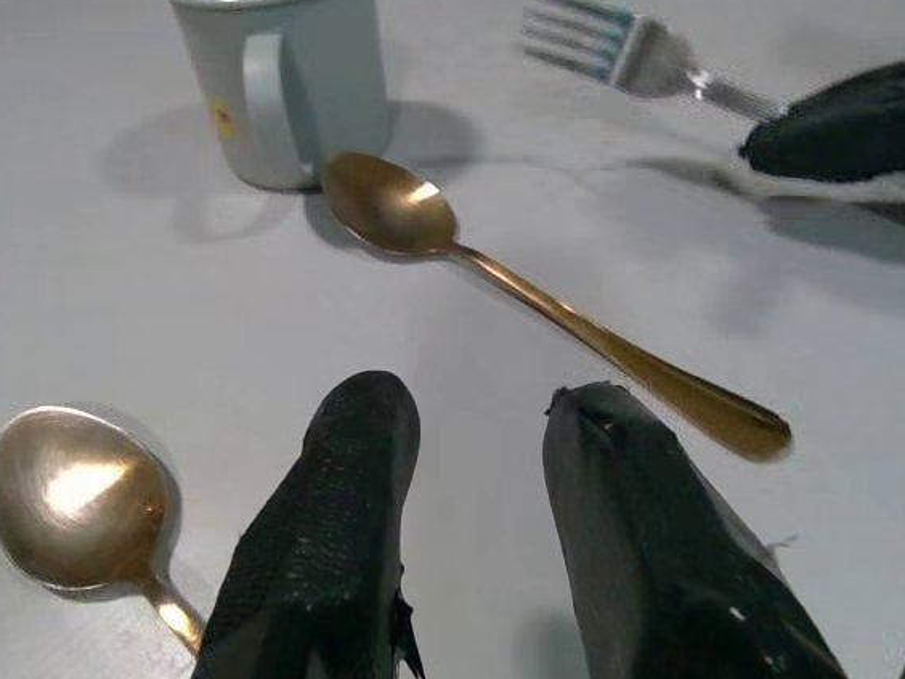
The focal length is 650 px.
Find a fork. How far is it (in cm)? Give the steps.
Position in the image: (629, 52)
Opposite edges: (642, 96), (666, 25)
Size in pixels = sqrt((666 - 642)**2 + (96 - 25)**2) = 75 px
True size ~ 2.6 cm
Depth = focal length * true size / size in pixels = 650 * 2.6 / 75 = 22.5 cm
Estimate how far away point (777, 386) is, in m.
0.197
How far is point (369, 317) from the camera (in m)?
0.228
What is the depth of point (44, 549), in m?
0.173
